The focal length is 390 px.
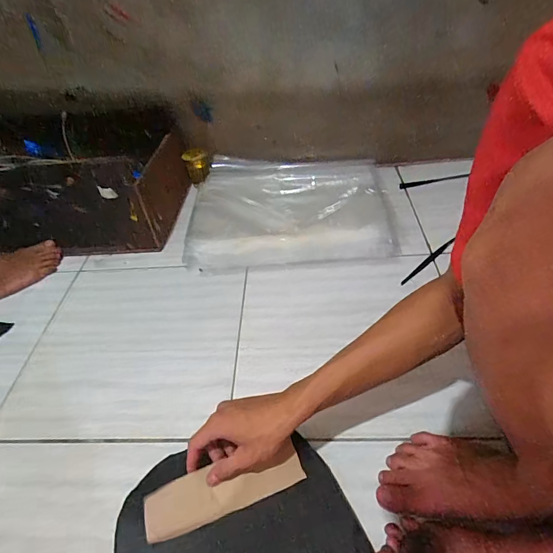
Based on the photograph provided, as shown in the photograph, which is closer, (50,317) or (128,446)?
(128,446)

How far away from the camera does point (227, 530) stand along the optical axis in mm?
444

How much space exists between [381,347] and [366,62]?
65.6 cm

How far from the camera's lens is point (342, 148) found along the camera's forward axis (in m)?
1.009

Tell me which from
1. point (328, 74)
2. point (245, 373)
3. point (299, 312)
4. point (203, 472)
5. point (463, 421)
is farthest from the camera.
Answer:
point (328, 74)

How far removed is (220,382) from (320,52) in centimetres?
63.9

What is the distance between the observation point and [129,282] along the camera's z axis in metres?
0.836

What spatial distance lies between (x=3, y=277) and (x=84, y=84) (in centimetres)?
43.7

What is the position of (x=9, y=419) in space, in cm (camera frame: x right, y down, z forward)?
(-43.3, 23.1, 61.8)

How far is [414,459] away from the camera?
51.0 centimetres

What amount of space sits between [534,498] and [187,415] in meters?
0.457

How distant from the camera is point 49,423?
0.603 metres

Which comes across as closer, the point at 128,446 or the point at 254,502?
the point at 254,502

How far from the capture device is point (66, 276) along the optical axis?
855mm

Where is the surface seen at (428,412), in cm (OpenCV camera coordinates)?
(22.3, 19.9, 57.0)

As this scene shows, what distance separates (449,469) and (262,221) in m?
0.599

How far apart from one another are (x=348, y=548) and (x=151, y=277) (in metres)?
0.616

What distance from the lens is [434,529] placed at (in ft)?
1.459

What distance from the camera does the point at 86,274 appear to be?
850 millimetres

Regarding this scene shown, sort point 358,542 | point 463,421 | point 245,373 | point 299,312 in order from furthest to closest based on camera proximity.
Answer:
point 299,312 → point 245,373 → point 463,421 → point 358,542

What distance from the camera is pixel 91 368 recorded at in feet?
2.242

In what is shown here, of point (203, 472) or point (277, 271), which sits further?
point (277, 271)

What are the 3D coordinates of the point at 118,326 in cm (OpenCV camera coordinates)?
(-30.9, 9.7, 75.0)
